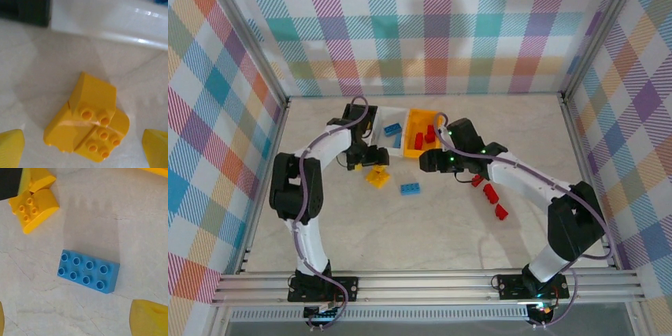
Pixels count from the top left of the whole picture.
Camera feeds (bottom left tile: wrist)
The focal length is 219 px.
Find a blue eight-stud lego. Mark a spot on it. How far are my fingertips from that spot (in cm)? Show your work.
Where the fingertips would meet: at (66, 311), depth ≈ 9.3 cm
Blue eight-stud lego: at (88, 271), depth ≈ 23.2 cm
Forward = object depth - fingertip depth = 23.2 - 9.3 = 13.9 cm
Right of the fingertips ≈ 2.6 cm
Down from the fingertips ≈ 0.9 cm
Total distance = sqrt(forward^2 + right^2 + down^2) = sqrt(13.9^2 + 2.6^2 + 0.9^2) = 14.2 cm
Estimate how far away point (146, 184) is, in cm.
22.9
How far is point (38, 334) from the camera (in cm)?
27.9
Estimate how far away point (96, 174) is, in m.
0.263
